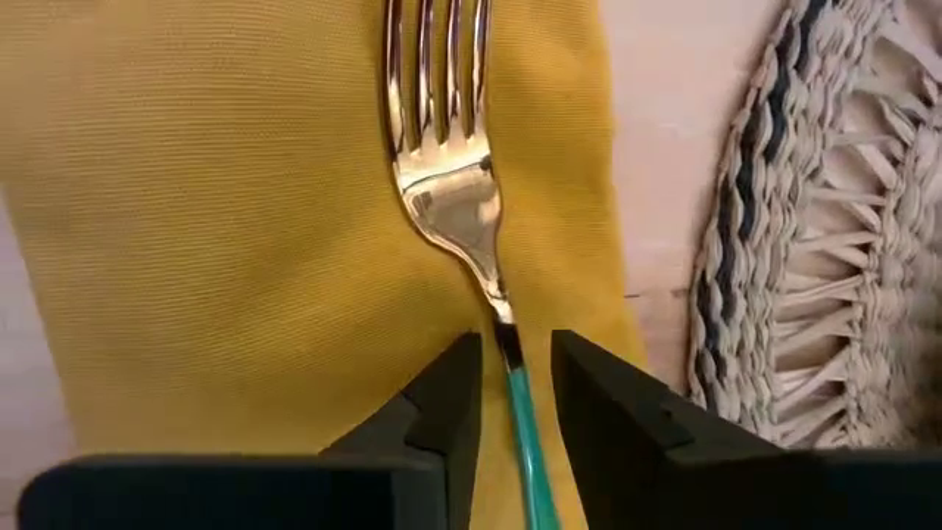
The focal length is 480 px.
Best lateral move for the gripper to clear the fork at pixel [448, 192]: right.
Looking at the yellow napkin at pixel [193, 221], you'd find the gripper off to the right in this shot.
